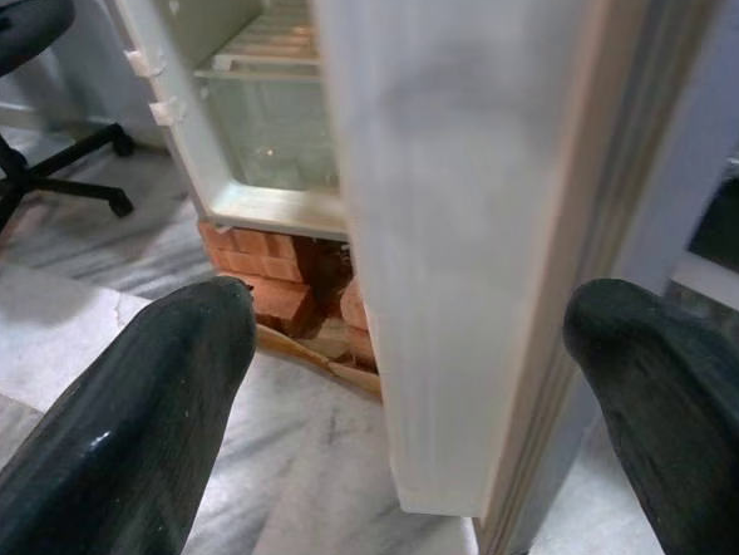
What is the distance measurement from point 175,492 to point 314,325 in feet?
3.048

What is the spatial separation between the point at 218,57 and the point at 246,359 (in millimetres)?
787

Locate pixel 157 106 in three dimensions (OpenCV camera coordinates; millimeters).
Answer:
(-312, -252, 760)

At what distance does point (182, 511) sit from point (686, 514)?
70mm

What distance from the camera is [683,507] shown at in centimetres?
6.9

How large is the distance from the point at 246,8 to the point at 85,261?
2.292ft

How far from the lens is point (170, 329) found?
7.2 centimetres

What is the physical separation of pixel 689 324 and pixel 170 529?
78 mm

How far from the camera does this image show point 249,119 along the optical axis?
0.842 meters

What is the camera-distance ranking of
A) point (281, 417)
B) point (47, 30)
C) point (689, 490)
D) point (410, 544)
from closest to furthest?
point (689, 490) < point (410, 544) < point (281, 417) < point (47, 30)

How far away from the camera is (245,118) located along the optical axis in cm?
84.1

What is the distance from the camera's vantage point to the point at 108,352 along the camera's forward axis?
6.9 cm

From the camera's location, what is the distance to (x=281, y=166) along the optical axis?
35.29 inches

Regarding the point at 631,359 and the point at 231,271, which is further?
the point at 231,271

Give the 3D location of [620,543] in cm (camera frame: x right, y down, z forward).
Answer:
(34.5, 36.5, 69.2)

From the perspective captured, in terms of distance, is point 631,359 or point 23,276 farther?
point 23,276

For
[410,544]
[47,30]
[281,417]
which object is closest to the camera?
[410,544]

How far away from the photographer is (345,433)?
86.0 centimetres

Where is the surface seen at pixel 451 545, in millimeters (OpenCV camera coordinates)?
(117, 382, 727)

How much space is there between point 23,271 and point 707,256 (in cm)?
134.1

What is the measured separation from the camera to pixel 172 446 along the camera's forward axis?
0.068 metres

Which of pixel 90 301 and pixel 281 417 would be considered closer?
pixel 281 417

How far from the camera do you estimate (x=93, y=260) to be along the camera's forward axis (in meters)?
1.207
